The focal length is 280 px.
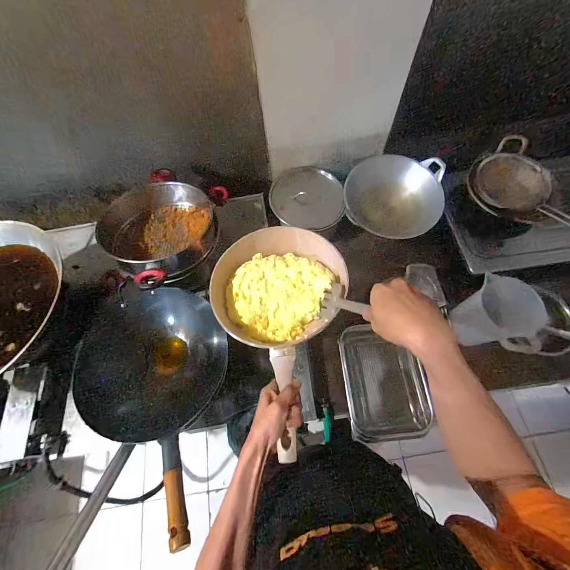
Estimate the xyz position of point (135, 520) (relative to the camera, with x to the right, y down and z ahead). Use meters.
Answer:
(-0.685, 1.078, 1.288)

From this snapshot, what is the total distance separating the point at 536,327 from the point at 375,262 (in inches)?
16.92

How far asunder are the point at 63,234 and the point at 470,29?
1.341 m

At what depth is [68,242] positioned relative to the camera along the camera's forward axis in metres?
1.021

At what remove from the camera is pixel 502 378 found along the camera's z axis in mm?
789

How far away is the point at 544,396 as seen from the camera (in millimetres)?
1240

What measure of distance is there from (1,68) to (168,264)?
0.821m

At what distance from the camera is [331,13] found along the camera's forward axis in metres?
0.651

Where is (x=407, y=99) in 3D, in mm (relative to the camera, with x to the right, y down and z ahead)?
(354, -538, 814)

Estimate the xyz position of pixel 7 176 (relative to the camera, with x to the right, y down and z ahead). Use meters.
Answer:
(-0.951, -0.371, 0.964)

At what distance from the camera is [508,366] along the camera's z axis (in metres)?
0.754

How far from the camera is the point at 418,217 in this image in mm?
998

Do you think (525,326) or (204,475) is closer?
(525,326)

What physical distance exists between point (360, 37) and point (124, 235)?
2.828ft

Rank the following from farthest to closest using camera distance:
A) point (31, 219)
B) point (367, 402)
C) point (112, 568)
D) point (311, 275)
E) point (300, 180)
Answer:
1. point (112, 568)
2. point (31, 219)
3. point (300, 180)
4. point (367, 402)
5. point (311, 275)

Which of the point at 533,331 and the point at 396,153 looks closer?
the point at 533,331

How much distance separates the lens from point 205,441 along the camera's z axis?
1.375 metres

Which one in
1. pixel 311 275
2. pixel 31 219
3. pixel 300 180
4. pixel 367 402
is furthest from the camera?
pixel 31 219

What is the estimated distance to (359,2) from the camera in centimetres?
62.9

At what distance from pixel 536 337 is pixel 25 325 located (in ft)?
4.420

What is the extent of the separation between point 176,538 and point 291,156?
3.378 ft

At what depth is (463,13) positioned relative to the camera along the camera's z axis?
0.659 m

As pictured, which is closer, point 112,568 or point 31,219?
point 31,219
